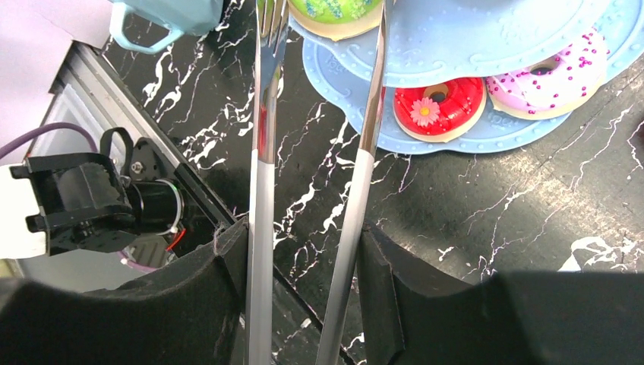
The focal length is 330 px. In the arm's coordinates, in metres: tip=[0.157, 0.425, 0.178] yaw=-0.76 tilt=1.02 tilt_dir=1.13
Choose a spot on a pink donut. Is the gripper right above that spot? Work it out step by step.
Pink donut: pixel (540, 91)
Going straight down, the gripper lands at: (392, 216)
Offset right in the image ≈ 0.109 m
Offset up in the image ≈ 0.081 m
Image right, in the arm's axes = (cos(yaw), sin(yaw)) = (cos(-0.76), sin(-0.76)) = (0.725, -0.689)
Image up, in the arm's axes = (-sin(yaw), cos(yaw)) = (0.689, 0.725)
Move = offset right × image right + offset up × image up = 0.109 × (0.725, -0.689) + 0.081 × (0.689, 0.725) = (0.135, -0.016) m
New position = tip + move = (0.157, 0.425) + (0.135, -0.016) = (0.292, 0.409) m
Distance to move = √(0.135² + (-0.016)²) = 0.136 m
Lined up (within 0.02 m)? 0.136 ≥ 0.02, so no
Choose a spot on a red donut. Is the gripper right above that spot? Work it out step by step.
Red donut: pixel (439, 109)
Going straight down, the gripper lands at: (392, 216)
Offset right in the image ≈ 0.048 m
Offset up in the image ≈ 0.077 m
Image right, in the arm's axes = (cos(yaw), sin(yaw)) = (cos(-0.76), sin(-0.76)) = (0.725, -0.689)
Image up, in the arm's axes = (-sin(yaw), cos(yaw)) = (0.689, 0.725)
Move = offset right × image right + offset up × image up = 0.048 × (0.725, -0.689) + 0.077 × (0.689, 0.725) = (0.088, 0.023) m
New position = tip + move = (0.157, 0.425) + (0.088, 0.023) = (0.245, 0.448) m
Distance to move = √(0.088² + 0.023²) = 0.091 m
Lined up (within 0.02 m)? 0.091 ≥ 0.02, so no
